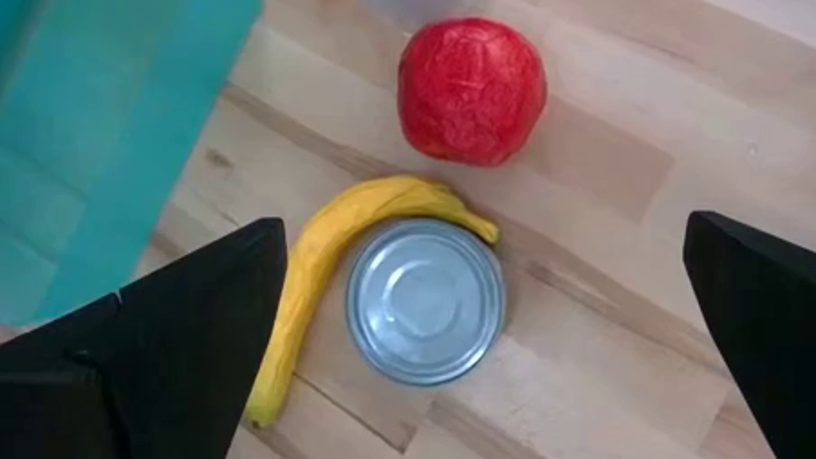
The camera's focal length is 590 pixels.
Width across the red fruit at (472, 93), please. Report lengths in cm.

8

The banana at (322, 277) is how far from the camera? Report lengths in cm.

33

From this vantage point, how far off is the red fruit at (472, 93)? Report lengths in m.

0.28

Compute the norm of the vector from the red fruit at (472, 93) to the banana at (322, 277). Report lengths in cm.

14

